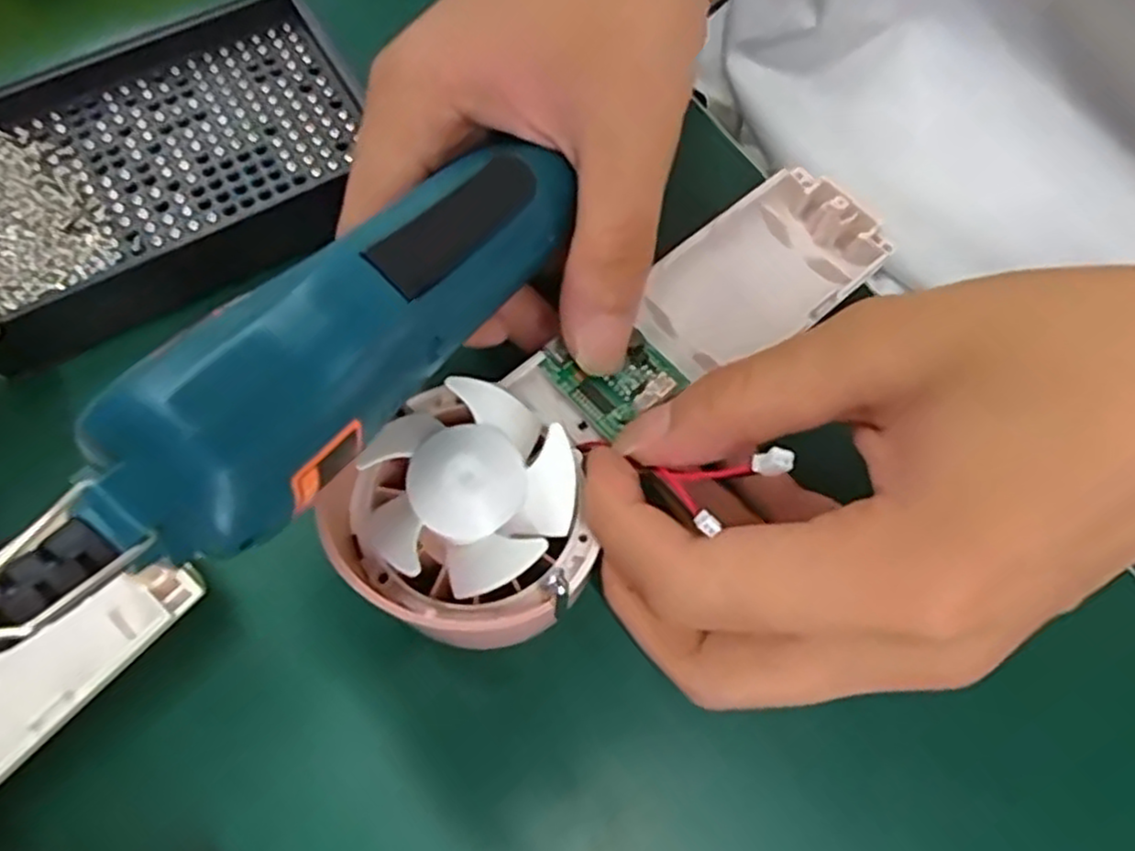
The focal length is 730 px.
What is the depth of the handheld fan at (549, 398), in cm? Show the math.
Endpoints: (807, 173), (386, 613)
Real size ≈ 16.2 cm
Size in the image = √((807 - 386)² + (613 - 173)²) = 609 px
Depth = focal length · real size / size in the image = 730 · 16.2 / 609 = 19.4 cm
